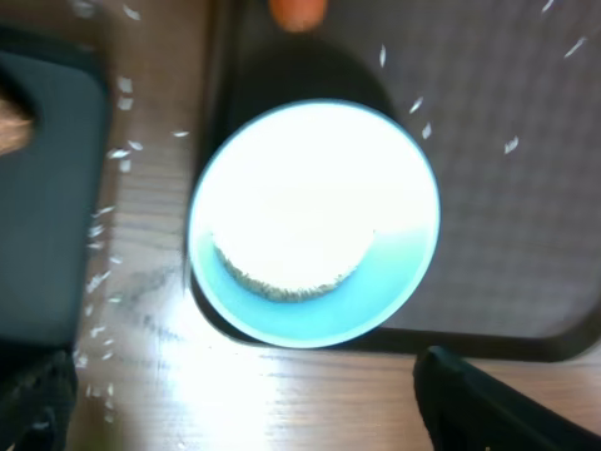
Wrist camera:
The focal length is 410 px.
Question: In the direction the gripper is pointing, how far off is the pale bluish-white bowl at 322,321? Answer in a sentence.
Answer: The axial distance from the jaws to the pale bluish-white bowl at 322,321 is 10.4 cm.

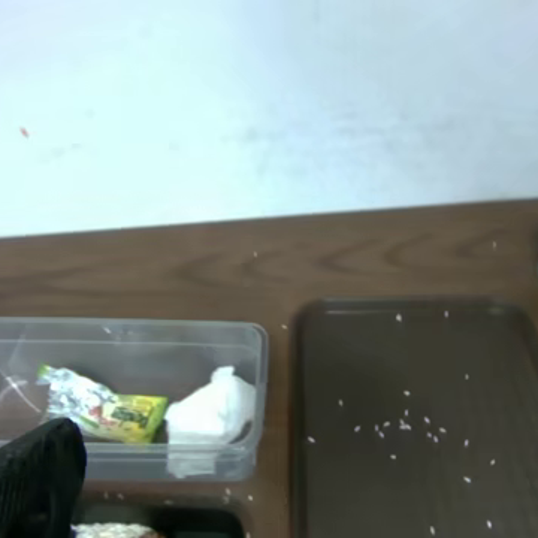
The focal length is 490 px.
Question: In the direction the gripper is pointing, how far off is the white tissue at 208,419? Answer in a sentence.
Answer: The axial distance from the jaws to the white tissue at 208,419 is 30.2 cm.

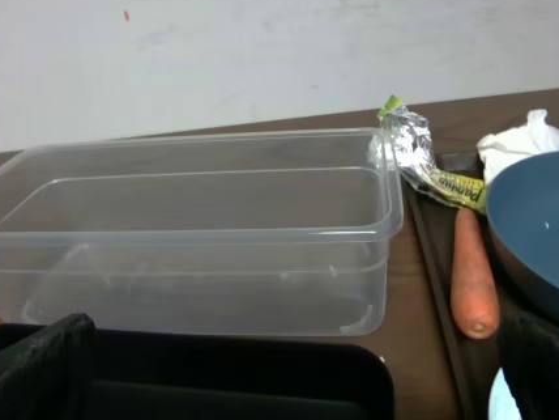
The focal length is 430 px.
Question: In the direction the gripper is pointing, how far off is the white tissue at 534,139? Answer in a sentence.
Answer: The axial distance from the jaws to the white tissue at 534,139 is 33.1 cm.

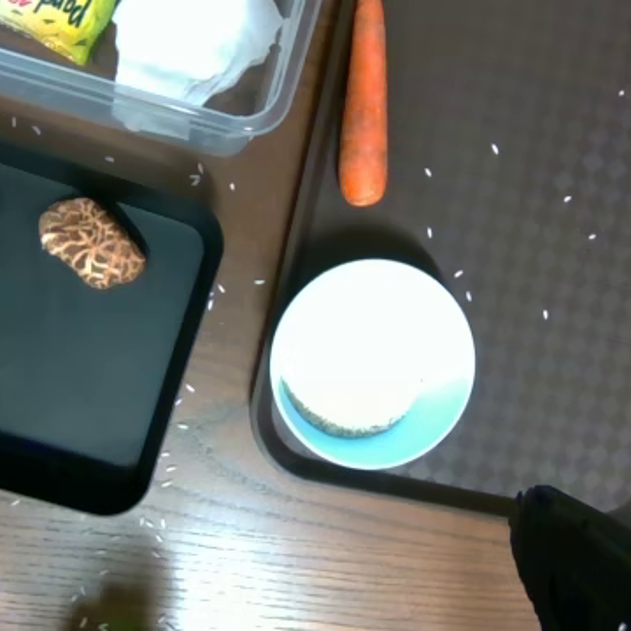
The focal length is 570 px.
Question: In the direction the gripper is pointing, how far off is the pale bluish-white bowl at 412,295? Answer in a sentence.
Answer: The axial distance from the jaws to the pale bluish-white bowl at 412,295 is 23.8 cm.

